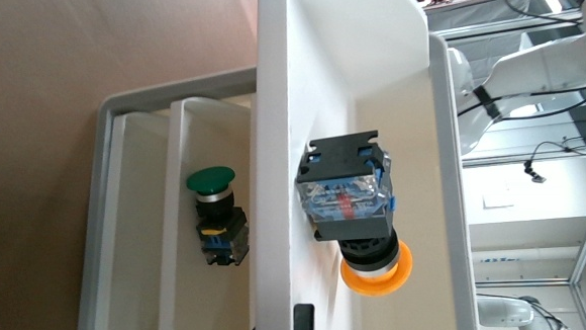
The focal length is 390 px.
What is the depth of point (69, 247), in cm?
30.1
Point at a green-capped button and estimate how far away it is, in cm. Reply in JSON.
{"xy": [209, 181], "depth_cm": 31.2}
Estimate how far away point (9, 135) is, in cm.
26.4
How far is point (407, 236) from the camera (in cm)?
26.9
